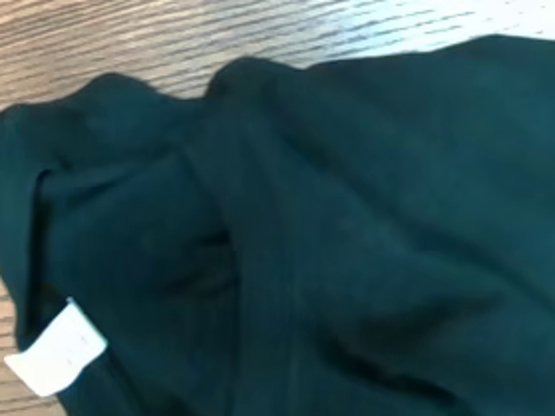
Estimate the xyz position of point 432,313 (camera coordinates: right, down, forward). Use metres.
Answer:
(0.057, 0.039, 0.246)

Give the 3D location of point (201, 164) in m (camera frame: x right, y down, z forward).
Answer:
(-0.030, -0.017, 0.252)

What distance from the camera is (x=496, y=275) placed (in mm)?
241

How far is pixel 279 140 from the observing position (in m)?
0.249

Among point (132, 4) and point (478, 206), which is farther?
point (132, 4)

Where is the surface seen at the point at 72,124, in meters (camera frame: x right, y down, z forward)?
(-0.083, -0.034, 0.256)

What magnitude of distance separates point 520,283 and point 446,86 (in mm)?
75

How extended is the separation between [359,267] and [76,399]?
0.427 feet

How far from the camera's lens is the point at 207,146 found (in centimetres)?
25.1

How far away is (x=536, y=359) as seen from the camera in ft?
0.791

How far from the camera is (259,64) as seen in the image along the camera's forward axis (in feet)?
0.829

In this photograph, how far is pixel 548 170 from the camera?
23.5 cm

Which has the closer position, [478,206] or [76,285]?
[478,206]

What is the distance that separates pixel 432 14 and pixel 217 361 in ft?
0.510

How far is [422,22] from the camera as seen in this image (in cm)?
24.8

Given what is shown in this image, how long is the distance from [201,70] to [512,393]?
169 mm

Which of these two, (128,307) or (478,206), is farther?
(128,307)

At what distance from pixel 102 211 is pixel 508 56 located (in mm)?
162

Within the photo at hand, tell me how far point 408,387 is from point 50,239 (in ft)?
0.501

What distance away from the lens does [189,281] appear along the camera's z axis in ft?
0.848

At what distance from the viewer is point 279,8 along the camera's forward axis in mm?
253
